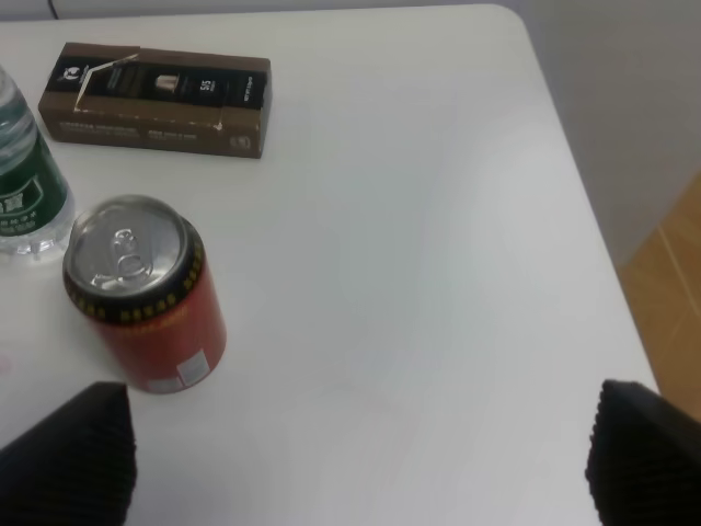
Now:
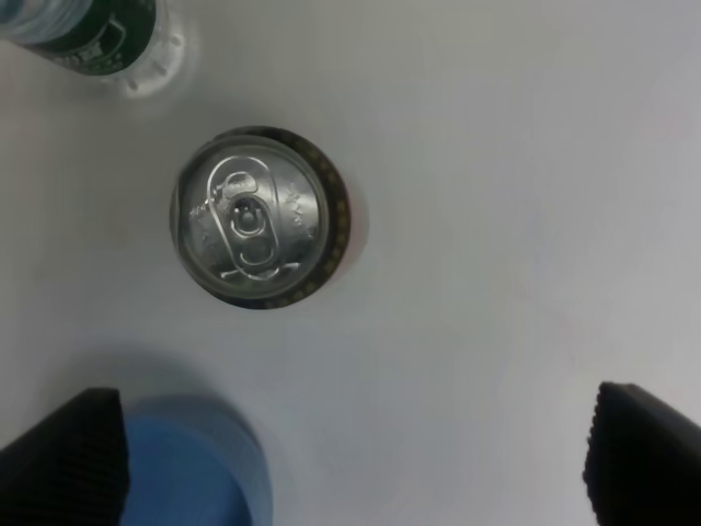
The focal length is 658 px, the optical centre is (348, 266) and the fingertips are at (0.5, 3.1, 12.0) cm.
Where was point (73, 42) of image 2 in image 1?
[4, 186]
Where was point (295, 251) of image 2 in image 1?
[160, 266]
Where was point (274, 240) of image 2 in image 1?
[146, 258]
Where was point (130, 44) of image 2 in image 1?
[44, 208]
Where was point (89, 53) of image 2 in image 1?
[12, 202]
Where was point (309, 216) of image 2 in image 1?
[173, 244]
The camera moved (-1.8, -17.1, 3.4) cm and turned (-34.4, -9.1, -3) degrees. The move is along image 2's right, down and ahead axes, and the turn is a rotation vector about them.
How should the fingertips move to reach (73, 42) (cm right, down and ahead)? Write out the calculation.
Same point in image 1: (4, 186)
Lens distortion: small
Corrected for the turn = (4, 186) rotated by (34.4, 9.1, 3) degrees = (64, -306)
Shift in y = -306 - 42 = -348 px
Pixels from centre = -306 - 266 = -572 px
Depth = (focal length * move down - pixels from centre * move ahead) / shift = (658 * (-17.1) - (-572) * 3.4) / (-348) = (-11251.8 - (-1944.8)) / (-348) = -9307 / (-348) = 26.7 cm
Right of the camera: about -11.0 cm
Down from the camera: about -9.0 cm
From the fingertips = (right, down, depth) - fingertips = (-11.0, -9.0, 26.7) - (0.5, 3.1, 12.0) = (-11.5, -12.1, 14.7) cm
Is that point where the fingertips would close? no
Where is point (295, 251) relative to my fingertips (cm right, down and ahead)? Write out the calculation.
Same point in image 1: (160, 266)
Lens distortion: small
Corrected for the turn = (160, 266) rotated by (34.4, 9.1, 3) degrees = (257, -186)
Shift in y = -186 - 251 = -437 px
Pixels from centre = -186 - 266 = -452 px
Depth = (focal length * move down - pixels from centre * move ahead) / shift = (658 * (-17.1) - (-452) * 3.4) / (-437) = (-11251.8 - (-1536.8)) / (-437) = -9715 / (-437) = 22.2 cm
Right of the camera = (x - centre x) * depth / focal length = (295 - 348) * 22.2 / 658 = -1.8 cm
Down from the camera = (y - centre y) * depth / focal length = (251 - 266) * 22.2 / 658 = -0.5 cm
From the fingertips = (right, down, depth) - fingertips = (-1.8, -0.5, 22.2) - (0.5, 3.1, 12.0) = (-2.3, -3.6, 10.2) cm
Is that point where the fingertips would close? no
